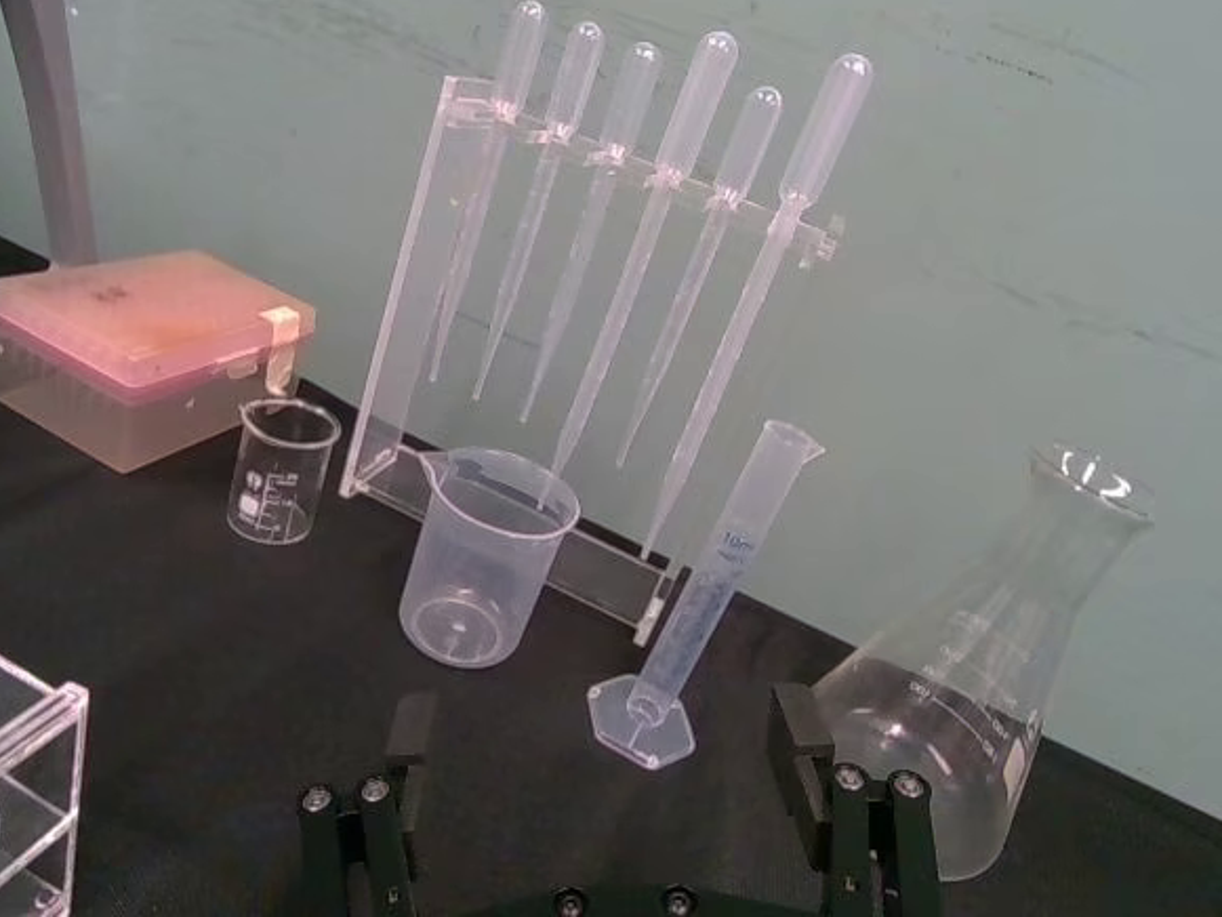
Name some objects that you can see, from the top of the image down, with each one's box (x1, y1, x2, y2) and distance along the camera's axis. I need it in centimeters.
1. plastic transfer pipette: [641, 55, 873, 557]; 29.1 cm
2. plastic transfer pipette: [616, 86, 782, 467]; 33.3 cm
3. clear plastic beaker: [227, 398, 341, 545]; 31.6 cm
4. plastic transfer pipette: [589, 421, 822, 770]; 31.2 cm
5. glass erlenmeyer flask: [816, 446, 1150, 881]; 26.3 cm
6. clear plastic beaker: [400, 448, 581, 669]; 33.8 cm

